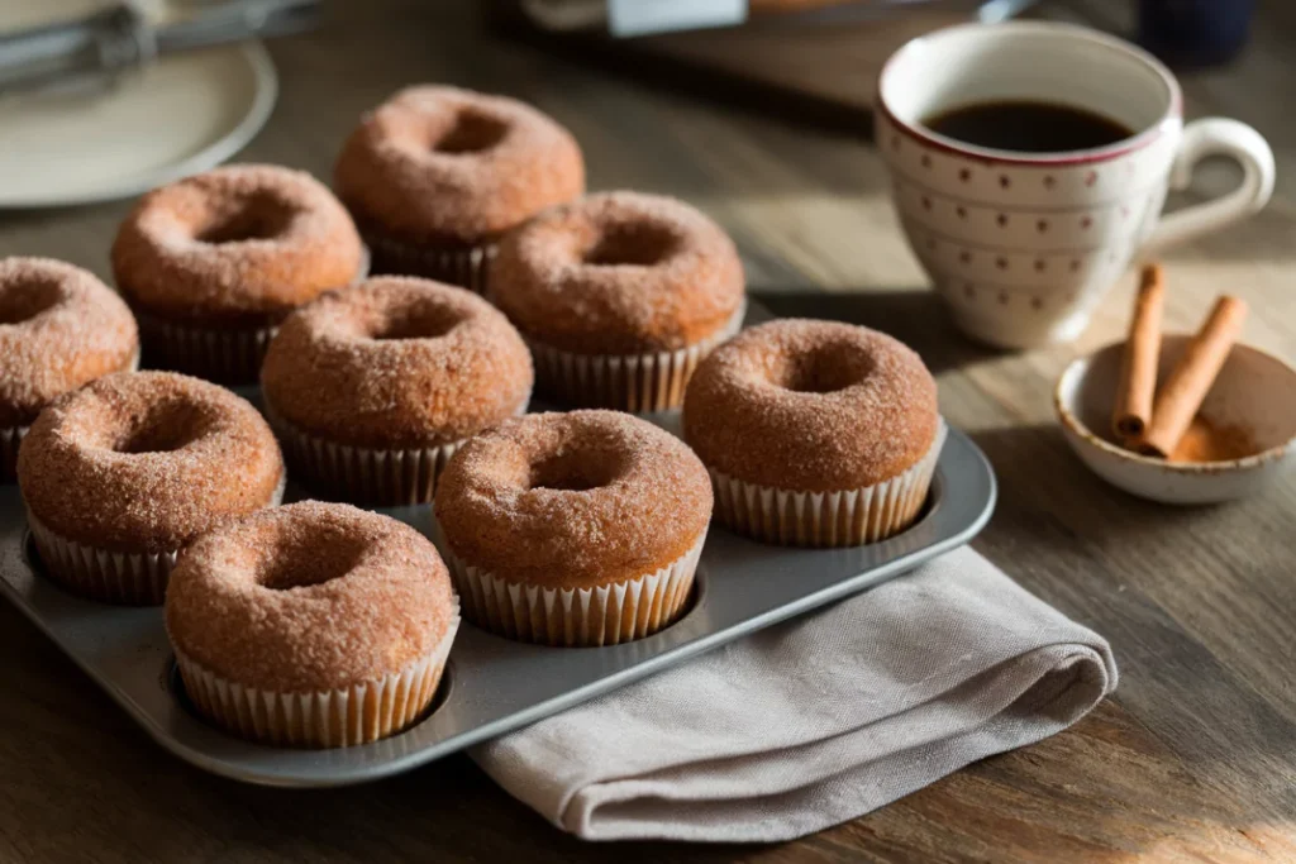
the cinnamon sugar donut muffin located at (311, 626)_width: 7.1 cm
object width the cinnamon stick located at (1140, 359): 1.0 cm
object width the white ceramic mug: 10.0 cm
